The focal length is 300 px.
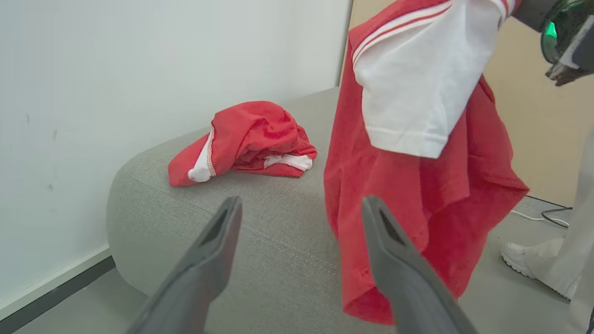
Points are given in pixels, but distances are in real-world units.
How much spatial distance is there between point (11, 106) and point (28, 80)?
48mm

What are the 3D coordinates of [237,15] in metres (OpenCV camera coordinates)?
(-0.158, -0.405, 0.838)

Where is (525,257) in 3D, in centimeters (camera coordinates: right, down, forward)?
(71.1, 28.0, 88.6)

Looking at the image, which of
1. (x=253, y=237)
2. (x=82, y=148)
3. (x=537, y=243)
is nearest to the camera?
(x=253, y=237)

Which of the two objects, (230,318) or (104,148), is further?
(104,148)

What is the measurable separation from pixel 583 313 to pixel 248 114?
72.4 centimetres

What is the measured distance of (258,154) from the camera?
0.484 meters

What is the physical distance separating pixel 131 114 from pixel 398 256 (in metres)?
0.693

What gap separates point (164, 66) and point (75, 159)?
0.274m

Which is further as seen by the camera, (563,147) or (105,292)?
(563,147)

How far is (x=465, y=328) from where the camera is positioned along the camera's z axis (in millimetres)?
66

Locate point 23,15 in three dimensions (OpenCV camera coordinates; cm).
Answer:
(-40.1, -22.5, 44.4)

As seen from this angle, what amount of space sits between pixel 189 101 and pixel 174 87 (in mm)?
57

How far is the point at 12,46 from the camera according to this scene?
1.445ft

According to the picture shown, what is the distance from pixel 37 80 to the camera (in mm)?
482

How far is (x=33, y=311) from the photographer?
1.795ft

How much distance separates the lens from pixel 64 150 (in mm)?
545

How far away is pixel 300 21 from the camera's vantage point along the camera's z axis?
1132 mm

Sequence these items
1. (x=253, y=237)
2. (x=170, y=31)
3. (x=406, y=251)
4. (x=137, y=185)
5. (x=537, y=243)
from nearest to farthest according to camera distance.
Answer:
(x=406, y=251)
(x=253, y=237)
(x=137, y=185)
(x=170, y=31)
(x=537, y=243)

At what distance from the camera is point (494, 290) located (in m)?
0.827

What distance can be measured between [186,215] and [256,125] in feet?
0.561

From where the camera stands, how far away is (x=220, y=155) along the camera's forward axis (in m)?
0.435
